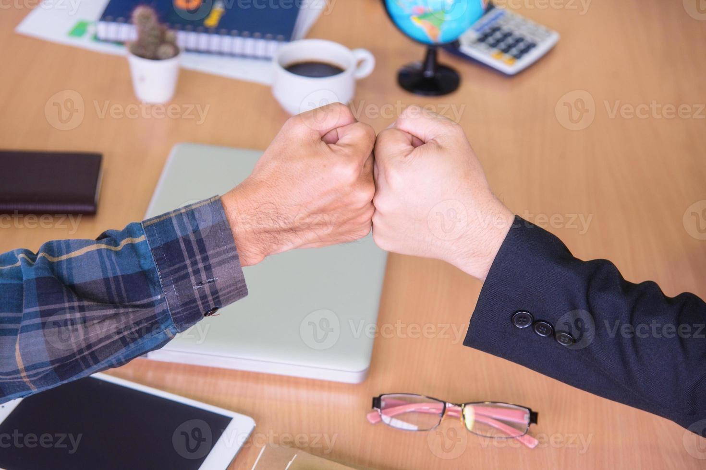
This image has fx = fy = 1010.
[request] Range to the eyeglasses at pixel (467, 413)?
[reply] approximately 33.0 inches
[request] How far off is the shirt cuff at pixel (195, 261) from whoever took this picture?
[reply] approximately 32.2 inches
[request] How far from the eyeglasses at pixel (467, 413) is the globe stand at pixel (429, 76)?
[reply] approximately 18.4 inches
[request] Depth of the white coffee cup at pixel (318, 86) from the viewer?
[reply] approximately 41.5 inches
